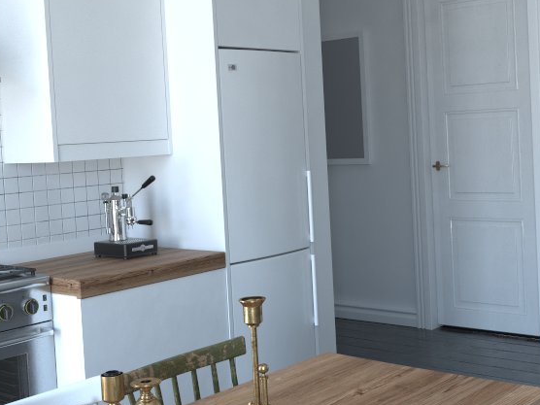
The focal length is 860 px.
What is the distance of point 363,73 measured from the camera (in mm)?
6031

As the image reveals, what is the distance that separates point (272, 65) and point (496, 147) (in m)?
2.02

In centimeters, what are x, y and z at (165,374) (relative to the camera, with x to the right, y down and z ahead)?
(-28, 46, 234)

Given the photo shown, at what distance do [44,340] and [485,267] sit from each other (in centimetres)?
316

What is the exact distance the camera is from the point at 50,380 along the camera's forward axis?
3496mm

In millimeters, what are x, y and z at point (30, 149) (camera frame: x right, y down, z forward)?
(-1023, -232, 3749)

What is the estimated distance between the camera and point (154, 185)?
4224 millimetres

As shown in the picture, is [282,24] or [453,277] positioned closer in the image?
[282,24]

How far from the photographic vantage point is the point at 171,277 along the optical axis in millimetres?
3701

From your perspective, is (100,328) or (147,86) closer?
(100,328)

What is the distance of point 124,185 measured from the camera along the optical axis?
438cm

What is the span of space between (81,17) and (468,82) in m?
2.81

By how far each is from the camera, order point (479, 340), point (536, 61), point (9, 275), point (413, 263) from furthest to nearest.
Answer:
point (413, 263) → point (479, 340) → point (536, 61) → point (9, 275)

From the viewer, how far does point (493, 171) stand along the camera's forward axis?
5.50 meters

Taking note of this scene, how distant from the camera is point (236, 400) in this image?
2.27 metres

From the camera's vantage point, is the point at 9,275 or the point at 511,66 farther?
the point at 511,66

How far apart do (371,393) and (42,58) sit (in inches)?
84.3

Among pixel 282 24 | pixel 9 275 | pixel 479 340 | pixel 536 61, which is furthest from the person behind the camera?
pixel 479 340

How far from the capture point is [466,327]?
596 centimetres

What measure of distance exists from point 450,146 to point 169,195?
2329mm

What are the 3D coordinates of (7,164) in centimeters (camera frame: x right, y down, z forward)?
(-117, -17, 391)

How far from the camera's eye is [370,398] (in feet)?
7.27

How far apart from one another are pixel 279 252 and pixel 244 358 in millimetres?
531
